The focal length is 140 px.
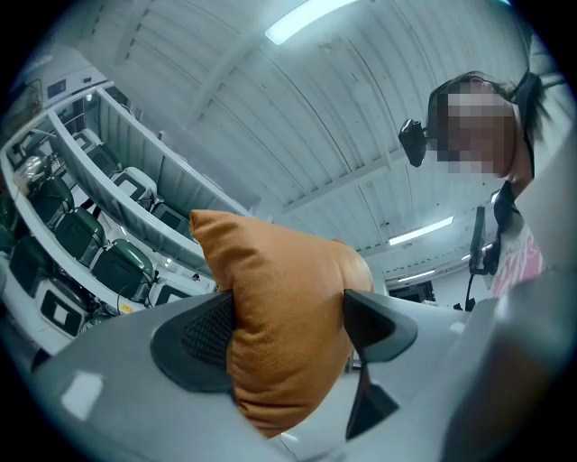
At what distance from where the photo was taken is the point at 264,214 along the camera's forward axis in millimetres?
1898

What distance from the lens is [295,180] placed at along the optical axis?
1.95 m

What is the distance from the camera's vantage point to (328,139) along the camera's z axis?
143.1 centimetres

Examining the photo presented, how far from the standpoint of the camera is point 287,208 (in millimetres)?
2257

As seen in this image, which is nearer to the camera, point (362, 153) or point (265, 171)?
point (362, 153)

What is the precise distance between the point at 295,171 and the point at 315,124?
0.69 metres

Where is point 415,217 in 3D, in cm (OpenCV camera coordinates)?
(236.3, -15.9, 205.0)

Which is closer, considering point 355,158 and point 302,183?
point 355,158

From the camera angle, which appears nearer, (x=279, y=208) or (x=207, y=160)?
(x=207, y=160)

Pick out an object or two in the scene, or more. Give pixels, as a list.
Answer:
- pillow (279, 325)

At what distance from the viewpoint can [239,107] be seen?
1.23 metres

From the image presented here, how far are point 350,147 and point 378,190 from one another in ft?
2.71

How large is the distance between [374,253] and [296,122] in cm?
303.8

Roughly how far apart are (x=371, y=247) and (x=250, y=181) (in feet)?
9.81

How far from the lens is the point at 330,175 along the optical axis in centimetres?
179.6

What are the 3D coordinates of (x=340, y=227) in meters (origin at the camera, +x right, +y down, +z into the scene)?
(0.985, 0.048, 2.602)

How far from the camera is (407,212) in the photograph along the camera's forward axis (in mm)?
2013

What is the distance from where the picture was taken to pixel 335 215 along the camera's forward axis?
7.731ft
